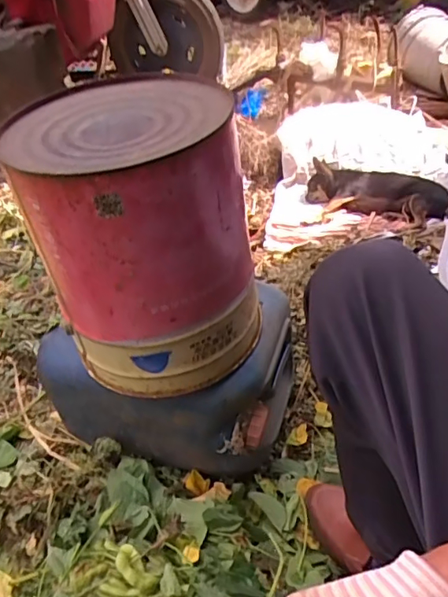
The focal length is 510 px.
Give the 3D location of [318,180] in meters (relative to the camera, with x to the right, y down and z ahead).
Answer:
(0.294, -0.366, 1.586)

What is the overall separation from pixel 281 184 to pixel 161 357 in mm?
1173

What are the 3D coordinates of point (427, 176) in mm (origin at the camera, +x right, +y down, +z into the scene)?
(637, -382, 1597)

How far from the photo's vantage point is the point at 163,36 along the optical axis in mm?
2575

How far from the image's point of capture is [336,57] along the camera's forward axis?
2225 mm

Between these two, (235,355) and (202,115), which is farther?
(235,355)

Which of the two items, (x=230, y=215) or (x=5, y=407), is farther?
(x=5, y=407)

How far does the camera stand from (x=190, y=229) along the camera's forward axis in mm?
562

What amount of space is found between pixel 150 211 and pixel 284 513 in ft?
1.764

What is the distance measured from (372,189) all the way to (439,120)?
2.190 feet

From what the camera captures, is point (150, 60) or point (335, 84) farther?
point (150, 60)

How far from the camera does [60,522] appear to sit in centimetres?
83.6

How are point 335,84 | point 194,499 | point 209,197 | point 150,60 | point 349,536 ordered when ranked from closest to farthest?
1. point 209,197
2. point 349,536
3. point 194,499
4. point 335,84
5. point 150,60

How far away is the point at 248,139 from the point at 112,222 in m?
1.424

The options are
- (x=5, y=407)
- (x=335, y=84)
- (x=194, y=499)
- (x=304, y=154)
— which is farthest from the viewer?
(x=335, y=84)

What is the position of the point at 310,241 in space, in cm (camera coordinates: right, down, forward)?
(24.8, -16.4, 145.4)

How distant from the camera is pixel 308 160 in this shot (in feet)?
5.528

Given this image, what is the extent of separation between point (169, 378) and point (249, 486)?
30.6cm

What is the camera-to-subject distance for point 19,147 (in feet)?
1.891

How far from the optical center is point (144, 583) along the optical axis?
2.010ft

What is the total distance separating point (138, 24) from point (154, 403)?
2.317 m

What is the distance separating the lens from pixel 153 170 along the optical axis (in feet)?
1.618

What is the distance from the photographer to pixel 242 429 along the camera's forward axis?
0.761m
